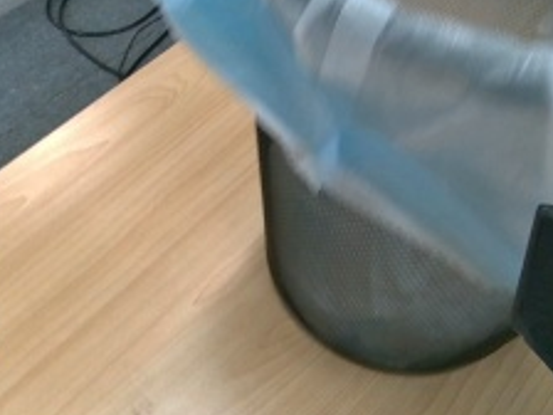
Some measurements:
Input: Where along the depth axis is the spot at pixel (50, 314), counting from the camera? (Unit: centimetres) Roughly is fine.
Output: 37
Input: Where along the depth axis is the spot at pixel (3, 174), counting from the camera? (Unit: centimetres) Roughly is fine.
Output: 44
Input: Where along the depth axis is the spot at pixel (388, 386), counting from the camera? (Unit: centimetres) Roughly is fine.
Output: 35
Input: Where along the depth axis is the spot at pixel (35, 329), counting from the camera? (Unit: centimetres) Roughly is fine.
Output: 36
